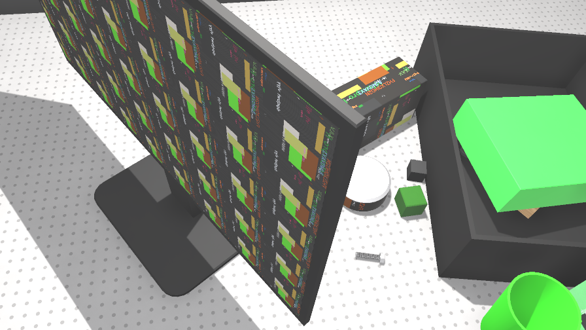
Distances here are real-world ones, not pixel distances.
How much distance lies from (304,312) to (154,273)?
9.80 inches

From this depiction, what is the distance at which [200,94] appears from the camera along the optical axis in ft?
1.07

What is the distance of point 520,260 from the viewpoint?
55.9cm

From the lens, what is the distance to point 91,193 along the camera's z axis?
66.4 centimetres

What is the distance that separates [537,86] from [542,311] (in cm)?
47.4

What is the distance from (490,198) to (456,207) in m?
0.10

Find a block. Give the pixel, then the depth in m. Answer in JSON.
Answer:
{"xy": [410, 201], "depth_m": 0.647}

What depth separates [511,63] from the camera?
2.639ft

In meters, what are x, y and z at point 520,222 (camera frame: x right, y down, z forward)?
(0.342, 0.087, 0.672)

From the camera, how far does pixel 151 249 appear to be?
60.8 cm

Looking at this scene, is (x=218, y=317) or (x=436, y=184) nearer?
(x=218, y=317)

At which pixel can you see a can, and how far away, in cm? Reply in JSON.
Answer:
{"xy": [367, 185], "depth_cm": 65.7}

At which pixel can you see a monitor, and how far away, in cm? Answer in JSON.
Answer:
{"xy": [214, 143], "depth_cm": 35.9}

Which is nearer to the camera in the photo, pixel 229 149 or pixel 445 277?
pixel 229 149

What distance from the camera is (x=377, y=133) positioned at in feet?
2.42

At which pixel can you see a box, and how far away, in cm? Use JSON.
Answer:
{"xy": [526, 148], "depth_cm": 63.0}

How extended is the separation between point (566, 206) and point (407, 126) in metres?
0.27

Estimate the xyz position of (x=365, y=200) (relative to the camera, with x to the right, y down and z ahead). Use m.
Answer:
(0.105, 0.050, 0.644)

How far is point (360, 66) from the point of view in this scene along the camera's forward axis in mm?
856

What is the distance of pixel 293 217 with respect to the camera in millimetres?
317

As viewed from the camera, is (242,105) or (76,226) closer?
(242,105)
